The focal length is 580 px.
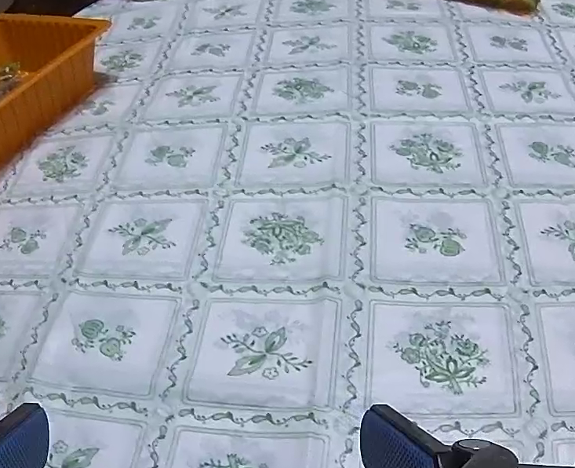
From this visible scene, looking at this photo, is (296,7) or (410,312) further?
(296,7)

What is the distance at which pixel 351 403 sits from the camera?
0.298 meters

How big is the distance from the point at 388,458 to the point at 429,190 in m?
0.306

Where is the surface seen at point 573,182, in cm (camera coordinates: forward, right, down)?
(39.3, 21.0, -4.0)

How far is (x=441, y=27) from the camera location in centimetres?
56.5

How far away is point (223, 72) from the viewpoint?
0.546 metres

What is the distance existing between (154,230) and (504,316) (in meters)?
0.240

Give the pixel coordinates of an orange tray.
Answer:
(19, 107)

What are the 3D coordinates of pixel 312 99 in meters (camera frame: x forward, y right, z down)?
(0.494, 0.023, -0.115)

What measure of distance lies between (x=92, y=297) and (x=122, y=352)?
53mm

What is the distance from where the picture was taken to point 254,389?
1.019ft

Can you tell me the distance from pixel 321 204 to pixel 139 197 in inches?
5.43

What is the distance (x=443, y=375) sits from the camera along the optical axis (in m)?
0.303

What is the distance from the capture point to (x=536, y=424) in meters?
0.276

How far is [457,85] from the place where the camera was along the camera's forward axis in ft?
1.605

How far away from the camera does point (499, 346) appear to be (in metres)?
0.312

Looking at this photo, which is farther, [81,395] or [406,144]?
[406,144]

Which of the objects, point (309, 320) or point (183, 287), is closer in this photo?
point (309, 320)
